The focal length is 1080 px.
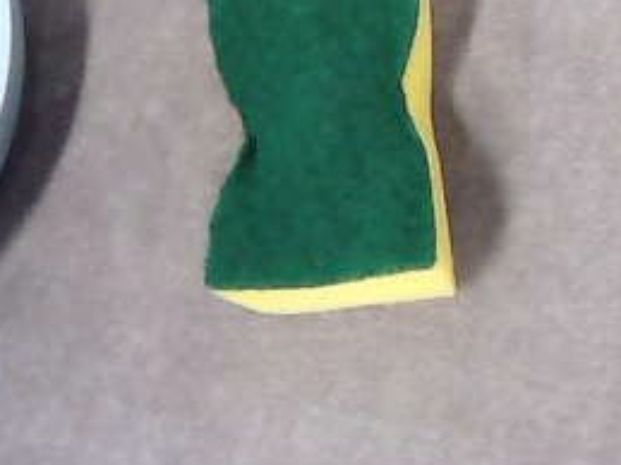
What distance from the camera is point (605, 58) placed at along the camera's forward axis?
0.30 metres

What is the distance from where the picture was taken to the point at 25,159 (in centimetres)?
37.3

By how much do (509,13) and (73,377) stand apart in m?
0.17

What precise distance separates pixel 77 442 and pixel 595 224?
16.9 centimetres

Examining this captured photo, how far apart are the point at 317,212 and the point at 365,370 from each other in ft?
0.17

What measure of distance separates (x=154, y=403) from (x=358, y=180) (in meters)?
0.10

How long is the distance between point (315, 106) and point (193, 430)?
0.340ft

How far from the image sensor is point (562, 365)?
0.932 ft

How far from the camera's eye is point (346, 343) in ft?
1.02

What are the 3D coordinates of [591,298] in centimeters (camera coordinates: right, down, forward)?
(7.4, 1.7, 28.5)

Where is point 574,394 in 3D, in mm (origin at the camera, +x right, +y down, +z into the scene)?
(68, 42, 281)

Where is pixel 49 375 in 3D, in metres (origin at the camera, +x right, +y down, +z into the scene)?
(-0.081, 0.044, 0.349)

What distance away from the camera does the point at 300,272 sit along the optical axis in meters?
0.28

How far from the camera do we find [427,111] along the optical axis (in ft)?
1.00

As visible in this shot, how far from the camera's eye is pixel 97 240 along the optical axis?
0.35 metres

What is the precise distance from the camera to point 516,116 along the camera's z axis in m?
0.30

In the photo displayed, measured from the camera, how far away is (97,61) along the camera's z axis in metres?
0.37

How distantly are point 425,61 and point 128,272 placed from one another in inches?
4.61
